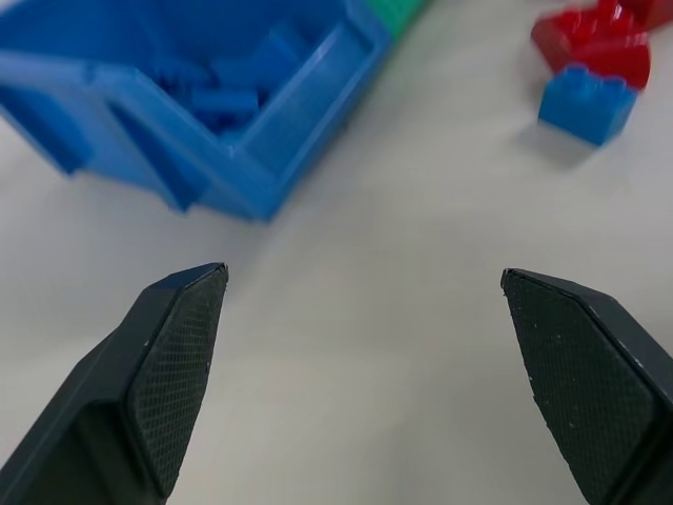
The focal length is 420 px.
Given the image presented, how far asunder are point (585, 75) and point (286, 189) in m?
0.151

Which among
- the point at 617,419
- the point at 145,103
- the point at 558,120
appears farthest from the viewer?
the point at 558,120

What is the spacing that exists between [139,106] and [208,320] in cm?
10.2

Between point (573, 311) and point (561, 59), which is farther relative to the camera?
point (561, 59)

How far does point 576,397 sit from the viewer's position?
72 millimetres

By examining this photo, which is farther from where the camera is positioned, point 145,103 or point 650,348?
point 145,103

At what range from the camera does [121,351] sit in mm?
62

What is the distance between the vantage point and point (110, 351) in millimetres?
62

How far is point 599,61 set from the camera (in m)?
0.201

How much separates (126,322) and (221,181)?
9.7cm

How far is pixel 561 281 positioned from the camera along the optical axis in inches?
3.36

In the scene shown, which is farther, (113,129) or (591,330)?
(113,129)

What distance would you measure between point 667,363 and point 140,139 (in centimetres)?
18.6

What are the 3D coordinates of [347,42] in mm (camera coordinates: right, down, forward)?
(5, -101, 197)

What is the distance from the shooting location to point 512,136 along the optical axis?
7.95 inches

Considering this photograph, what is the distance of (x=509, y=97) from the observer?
219mm

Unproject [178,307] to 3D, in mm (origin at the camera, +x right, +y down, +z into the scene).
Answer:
(-27, 9, 72)

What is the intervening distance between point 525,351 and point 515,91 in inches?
6.99

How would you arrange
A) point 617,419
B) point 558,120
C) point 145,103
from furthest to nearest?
point 558,120 > point 145,103 > point 617,419

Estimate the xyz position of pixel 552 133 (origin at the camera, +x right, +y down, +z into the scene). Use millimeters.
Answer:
(104, -58, 197)

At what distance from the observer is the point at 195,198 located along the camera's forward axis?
8.03 inches

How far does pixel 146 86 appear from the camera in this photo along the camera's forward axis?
149mm
